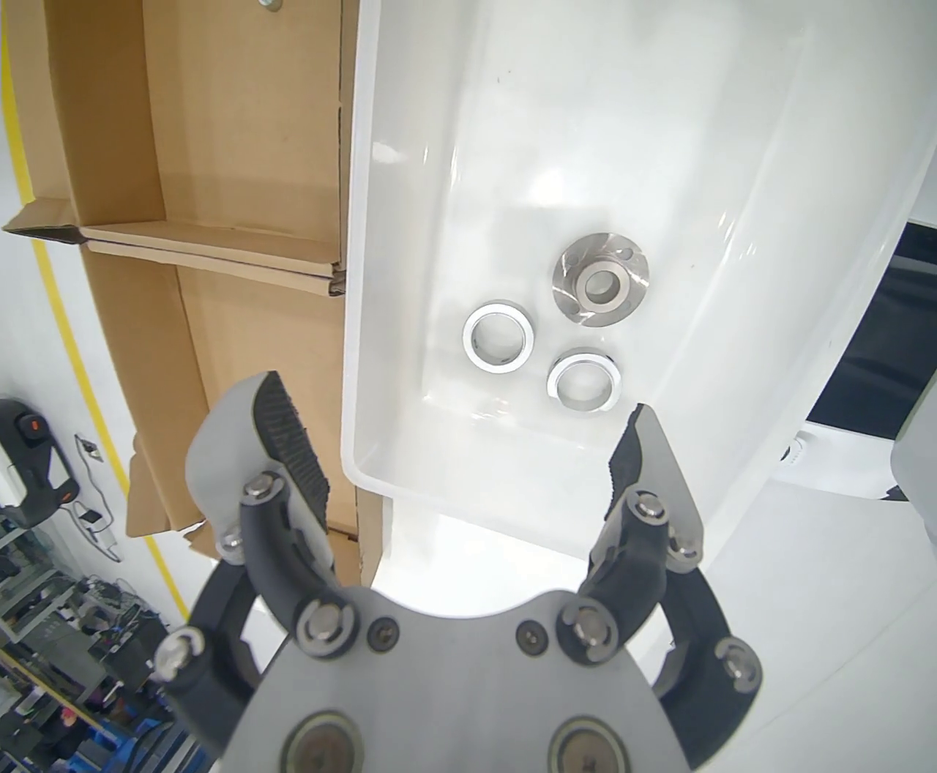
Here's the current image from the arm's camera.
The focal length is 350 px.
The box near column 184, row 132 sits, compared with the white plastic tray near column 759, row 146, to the left in the photo.
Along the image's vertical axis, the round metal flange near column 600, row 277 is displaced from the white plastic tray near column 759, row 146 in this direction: down.
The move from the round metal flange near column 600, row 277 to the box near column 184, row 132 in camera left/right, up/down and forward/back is 28.7 cm to the left, 12.6 cm up and 3.9 cm forward.
